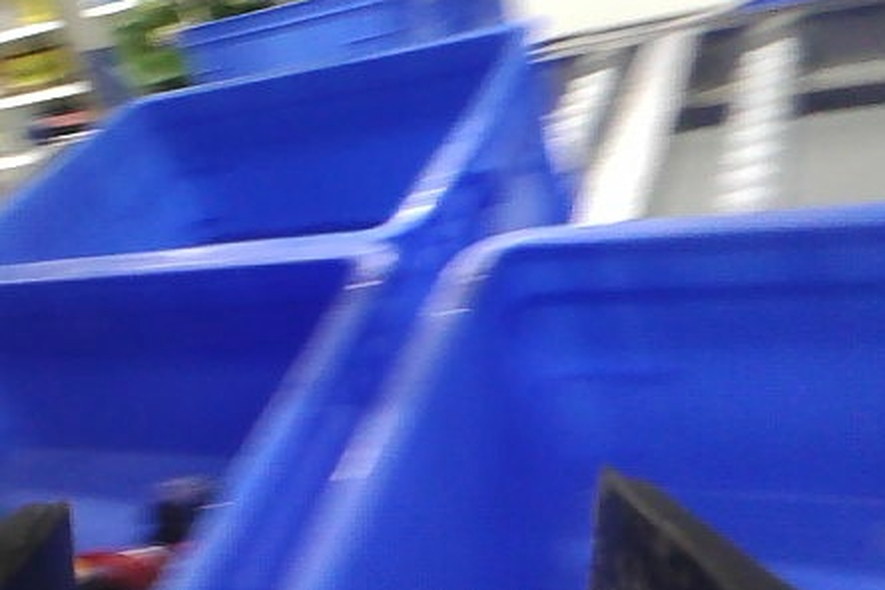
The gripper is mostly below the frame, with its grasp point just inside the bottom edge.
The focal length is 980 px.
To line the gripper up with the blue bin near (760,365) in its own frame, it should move 7.8 inches right and 4.6 inches down.
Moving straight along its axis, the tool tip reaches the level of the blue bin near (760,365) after 12.3 inches.
